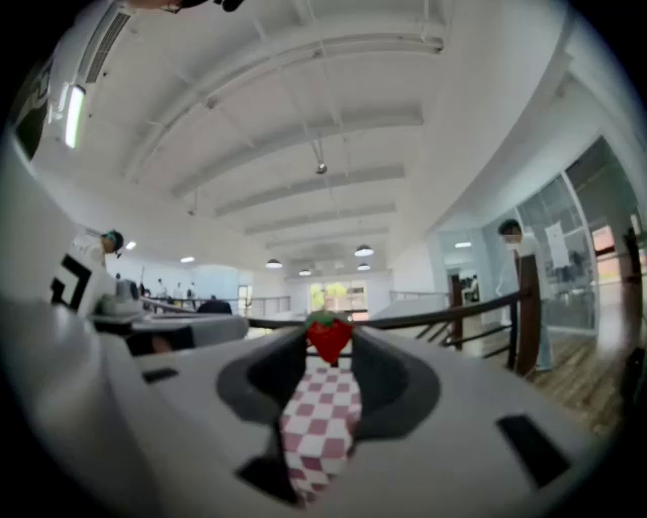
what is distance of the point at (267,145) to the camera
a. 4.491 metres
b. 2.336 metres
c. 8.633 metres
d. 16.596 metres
b. 2.336 metres
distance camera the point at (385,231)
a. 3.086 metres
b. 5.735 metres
b. 5.735 metres
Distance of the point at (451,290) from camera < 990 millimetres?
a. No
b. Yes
a. No
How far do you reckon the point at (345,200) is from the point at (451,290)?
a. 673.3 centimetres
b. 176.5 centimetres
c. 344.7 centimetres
c. 344.7 centimetres
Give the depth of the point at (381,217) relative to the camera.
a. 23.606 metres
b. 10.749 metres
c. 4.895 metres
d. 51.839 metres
c. 4.895 metres
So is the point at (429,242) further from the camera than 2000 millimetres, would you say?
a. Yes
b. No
a. Yes
